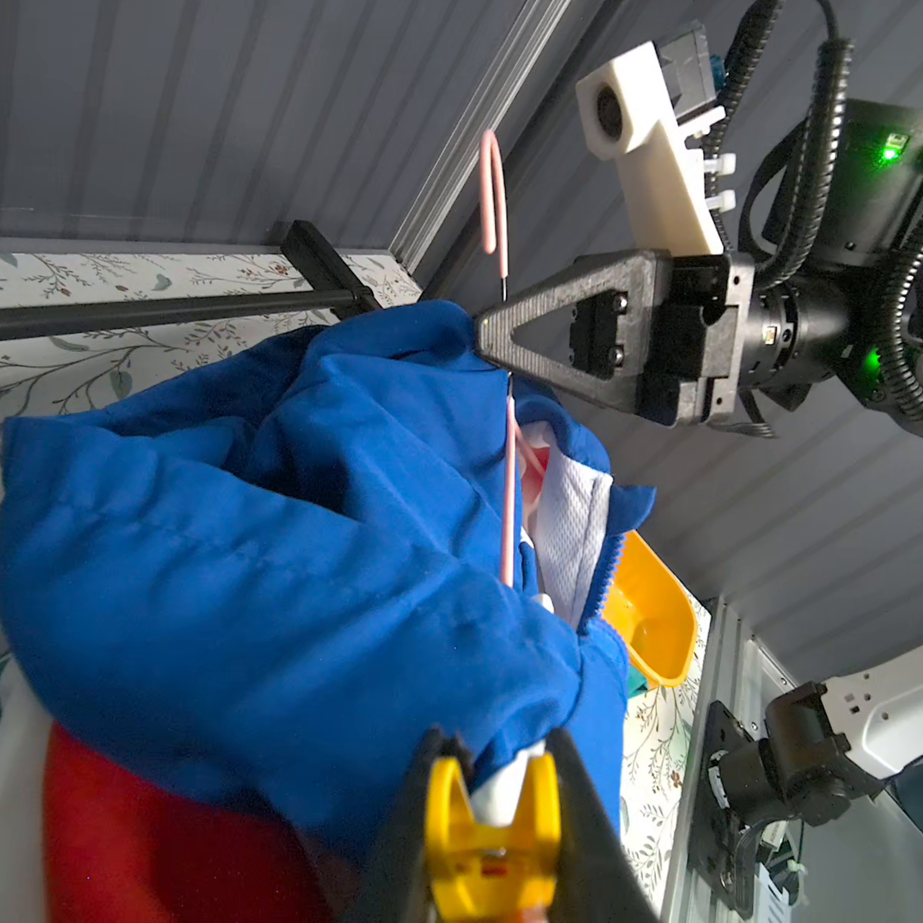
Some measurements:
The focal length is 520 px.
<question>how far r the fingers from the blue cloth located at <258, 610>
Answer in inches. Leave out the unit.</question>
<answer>2.4</answer>
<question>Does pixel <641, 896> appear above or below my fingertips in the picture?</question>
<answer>below</answer>
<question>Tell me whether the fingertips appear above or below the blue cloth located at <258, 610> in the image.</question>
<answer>below</answer>
